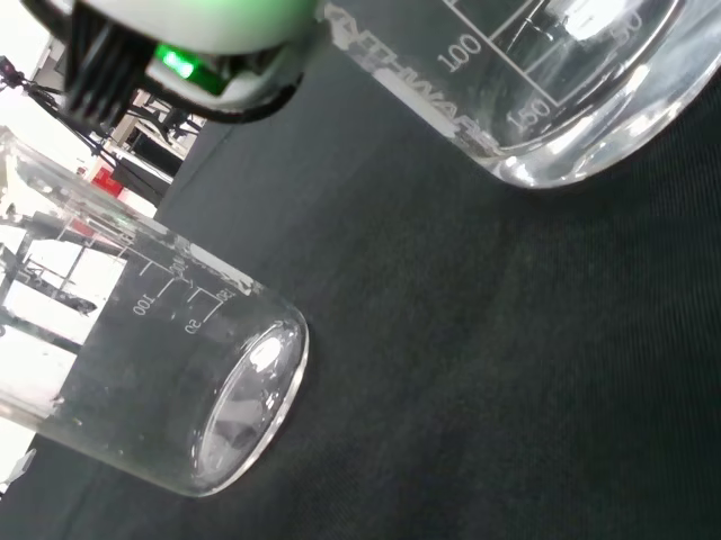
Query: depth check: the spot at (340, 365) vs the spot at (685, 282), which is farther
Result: The spot at (340, 365) is farther.
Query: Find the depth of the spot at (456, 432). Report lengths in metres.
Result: Its depth is about 0.12 m.
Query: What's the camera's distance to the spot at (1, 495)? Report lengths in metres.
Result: It's 0.44 m away.
